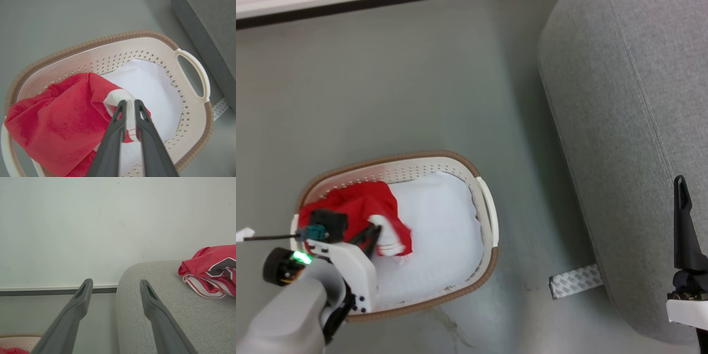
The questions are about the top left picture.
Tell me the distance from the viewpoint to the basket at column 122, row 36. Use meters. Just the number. 0.226
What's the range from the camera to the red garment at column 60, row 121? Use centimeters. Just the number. 15.7
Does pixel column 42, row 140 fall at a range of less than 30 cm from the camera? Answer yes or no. yes
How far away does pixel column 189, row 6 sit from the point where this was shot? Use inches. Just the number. 13.6
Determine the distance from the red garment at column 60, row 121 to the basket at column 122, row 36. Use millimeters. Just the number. 169
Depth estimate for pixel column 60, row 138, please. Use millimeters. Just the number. 153
